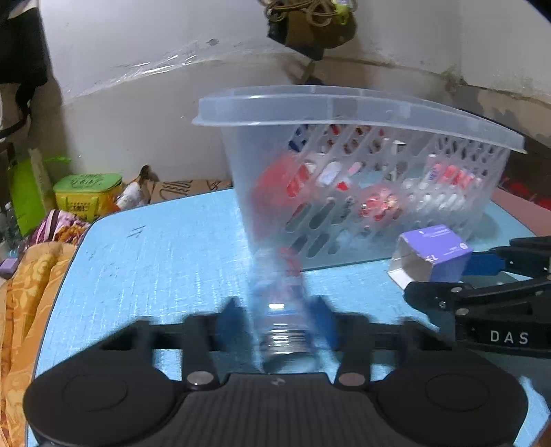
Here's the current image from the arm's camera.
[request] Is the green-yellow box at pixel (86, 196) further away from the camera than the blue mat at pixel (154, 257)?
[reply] yep
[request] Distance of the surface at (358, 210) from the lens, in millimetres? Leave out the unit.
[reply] 163
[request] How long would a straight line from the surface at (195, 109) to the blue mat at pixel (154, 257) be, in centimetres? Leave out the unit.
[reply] 77.2
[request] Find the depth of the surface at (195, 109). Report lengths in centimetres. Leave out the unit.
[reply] 78.9
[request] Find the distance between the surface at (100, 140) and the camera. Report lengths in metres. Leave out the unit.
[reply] 0.747
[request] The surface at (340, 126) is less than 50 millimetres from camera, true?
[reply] nope
